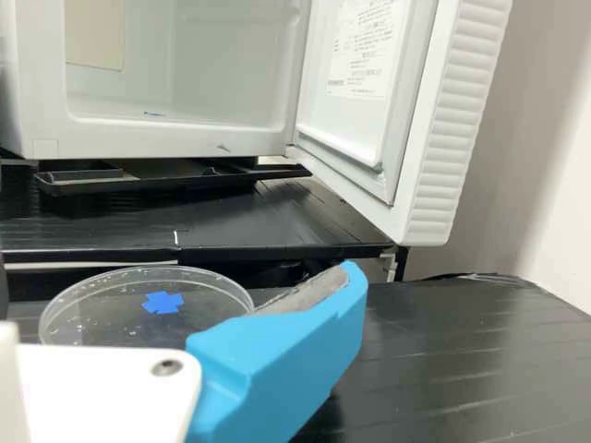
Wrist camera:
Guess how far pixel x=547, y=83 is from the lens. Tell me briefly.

Somewhere near 0.314 m.

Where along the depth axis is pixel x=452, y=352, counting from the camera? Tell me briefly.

Pixel x=452, y=352 sits about 0.205 m away.

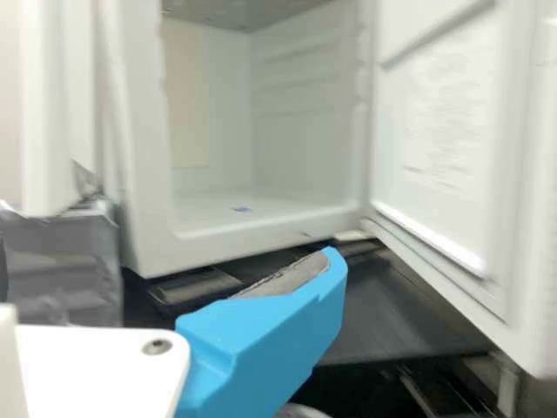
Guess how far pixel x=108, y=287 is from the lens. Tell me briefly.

Somewhere near 0.316 m.

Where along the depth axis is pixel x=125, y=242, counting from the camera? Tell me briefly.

Pixel x=125, y=242 sits about 0.365 m away.

